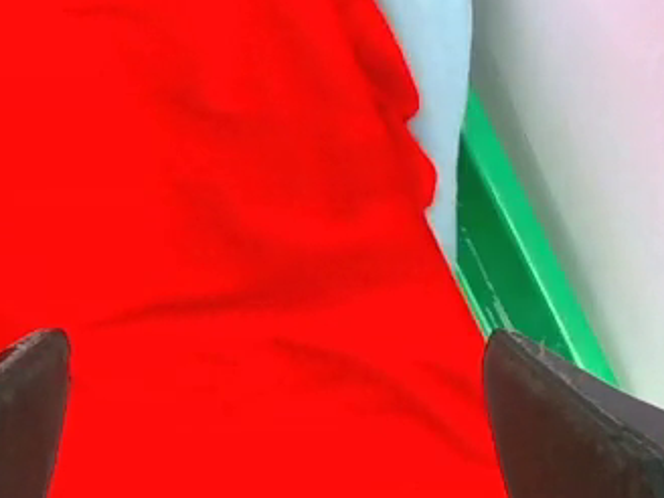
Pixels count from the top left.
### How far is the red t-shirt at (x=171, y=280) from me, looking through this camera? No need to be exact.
22 cm

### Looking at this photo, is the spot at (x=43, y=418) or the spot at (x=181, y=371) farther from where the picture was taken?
the spot at (x=181, y=371)

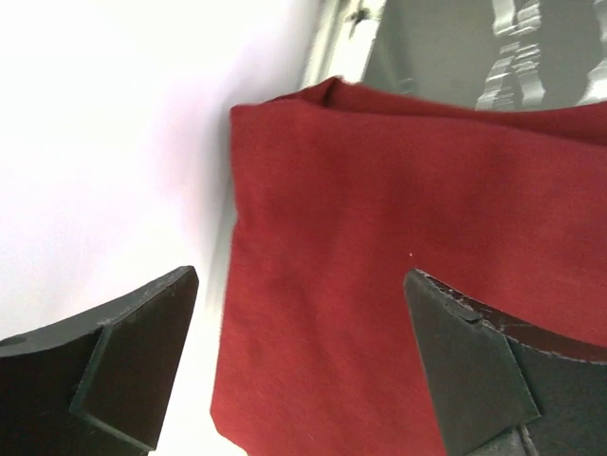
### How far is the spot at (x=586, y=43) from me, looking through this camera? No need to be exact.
16 cm

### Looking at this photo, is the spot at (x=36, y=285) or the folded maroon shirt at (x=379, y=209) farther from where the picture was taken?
the folded maroon shirt at (x=379, y=209)

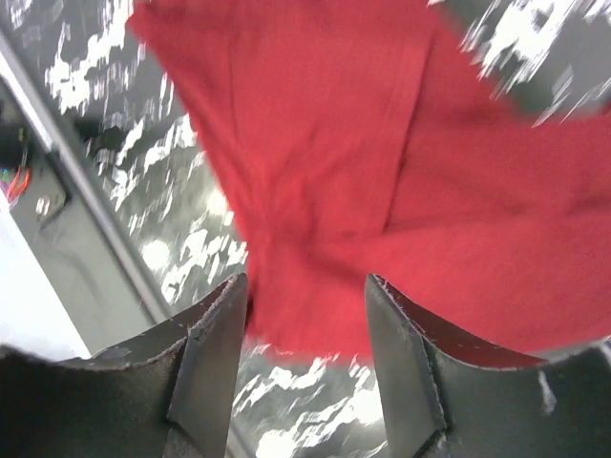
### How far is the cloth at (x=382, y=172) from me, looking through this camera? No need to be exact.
34 cm

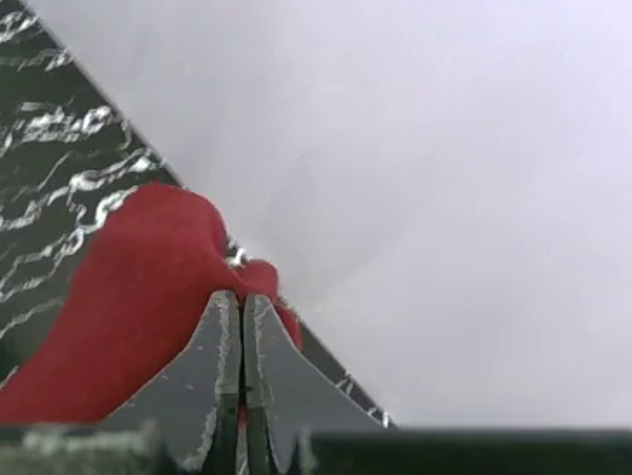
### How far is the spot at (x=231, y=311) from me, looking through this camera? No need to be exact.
13 cm

